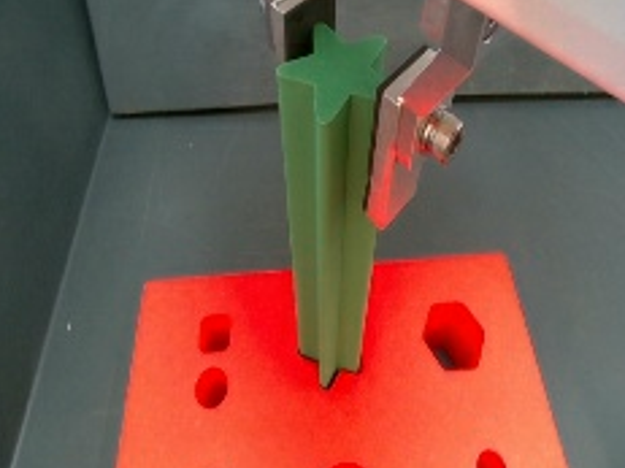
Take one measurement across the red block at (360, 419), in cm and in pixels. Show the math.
Real size: about 21.9 cm
Edges: (125, 419), (550, 419)
Apparent size = 550 - 125 = 425 px
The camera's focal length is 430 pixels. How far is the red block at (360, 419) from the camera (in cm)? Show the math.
Depth = focal length * real size / apparent size = 430 * 21.9 / 425 = 22.2 cm
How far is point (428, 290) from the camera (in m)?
0.258
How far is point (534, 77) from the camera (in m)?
0.398
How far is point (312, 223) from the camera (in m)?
0.152
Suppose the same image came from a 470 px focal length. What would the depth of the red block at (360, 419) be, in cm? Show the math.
Depth = focal length * real size / apparent size = 470 * 21.9 / 425 = 24.2 cm
